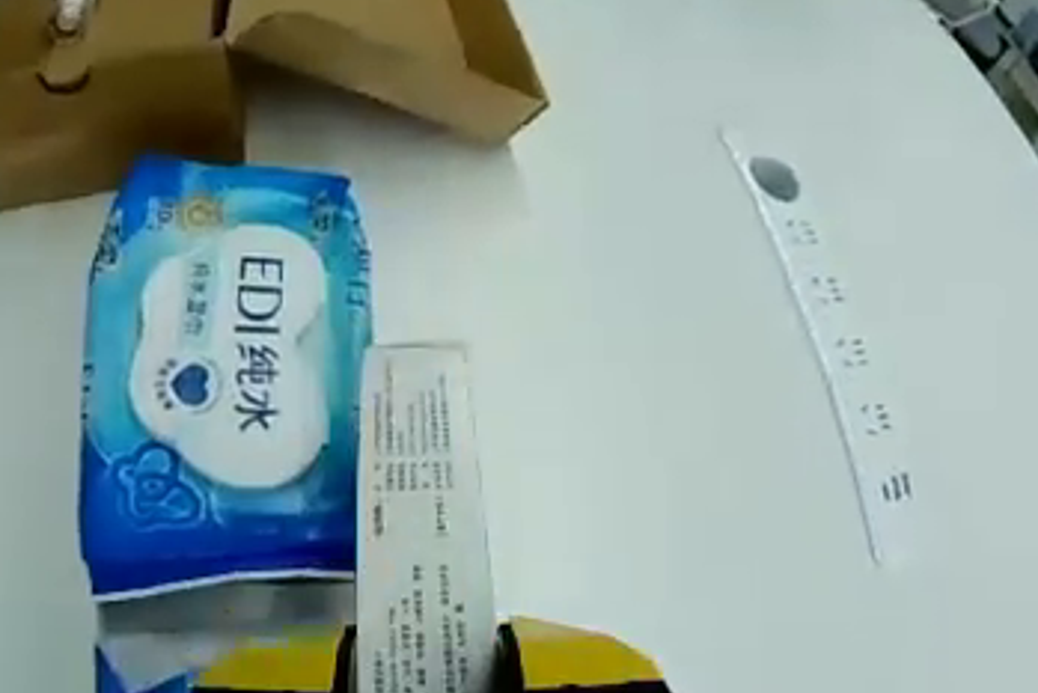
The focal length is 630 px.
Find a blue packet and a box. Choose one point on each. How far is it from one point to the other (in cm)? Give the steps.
Blue packet: pixel (230, 289), depth ≈ 23.4 cm
Box: pixel (420, 578), depth ≈ 11.9 cm
Difference in the image plane ≈ 10.2 cm
Depth difference = 23.4 - 11.9 = 11.5 cm
Total distance = √(difference in the image plane² + depth difference²) = √(10.2² + 11.5²) = 15.4 cm
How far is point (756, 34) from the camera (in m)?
0.44
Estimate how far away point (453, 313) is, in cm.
28.8
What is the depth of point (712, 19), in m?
0.44
